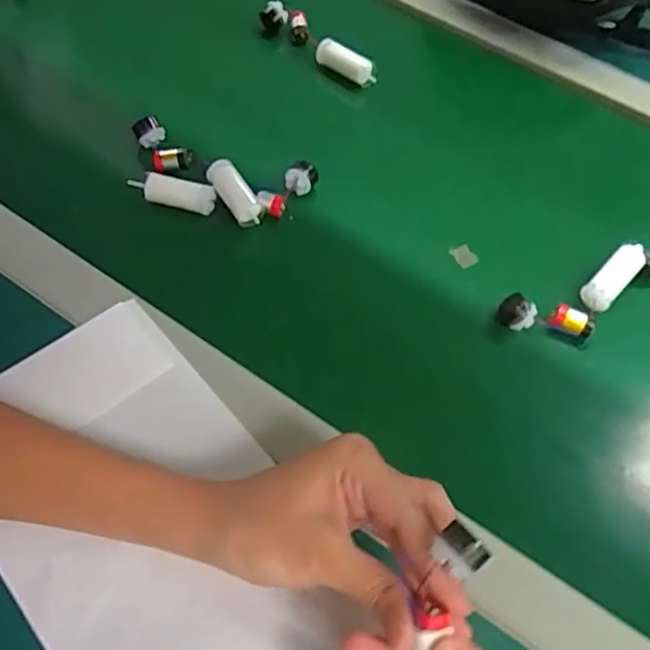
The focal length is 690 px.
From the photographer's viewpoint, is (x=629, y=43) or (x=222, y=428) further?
(x=629, y=43)

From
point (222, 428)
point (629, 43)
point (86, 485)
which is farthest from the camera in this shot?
point (629, 43)

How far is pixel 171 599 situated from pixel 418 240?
0.431 m

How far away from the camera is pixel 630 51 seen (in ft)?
2.159

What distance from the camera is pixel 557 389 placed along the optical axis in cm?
47.8

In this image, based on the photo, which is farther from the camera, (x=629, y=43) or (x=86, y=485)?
(x=629, y=43)

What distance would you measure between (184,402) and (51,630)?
0.468 ft

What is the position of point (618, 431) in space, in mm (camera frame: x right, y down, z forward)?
(202, 73, 472)

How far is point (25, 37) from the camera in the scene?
66.7 cm

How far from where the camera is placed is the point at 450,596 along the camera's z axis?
0.289 m

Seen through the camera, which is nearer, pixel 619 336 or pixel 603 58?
pixel 619 336

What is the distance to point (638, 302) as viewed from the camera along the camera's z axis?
19.94 inches

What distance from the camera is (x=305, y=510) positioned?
1.048 feet

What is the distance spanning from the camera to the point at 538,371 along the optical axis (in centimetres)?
48.0

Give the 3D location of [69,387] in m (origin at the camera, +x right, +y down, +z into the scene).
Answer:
(-0.158, 0.039, 0.423)

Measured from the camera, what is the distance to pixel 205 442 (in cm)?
40.6

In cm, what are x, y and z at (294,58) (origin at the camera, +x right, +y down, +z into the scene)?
(-2.8, -24.7, 64.4)

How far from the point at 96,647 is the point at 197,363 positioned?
17.1 centimetres

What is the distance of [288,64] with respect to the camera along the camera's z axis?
64.7 cm

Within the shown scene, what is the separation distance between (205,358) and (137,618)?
0.518 ft

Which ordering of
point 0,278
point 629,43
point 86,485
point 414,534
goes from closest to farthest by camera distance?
point 414,534, point 86,485, point 0,278, point 629,43

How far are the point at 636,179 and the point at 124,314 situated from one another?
459 mm

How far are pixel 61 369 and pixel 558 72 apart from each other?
520 mm
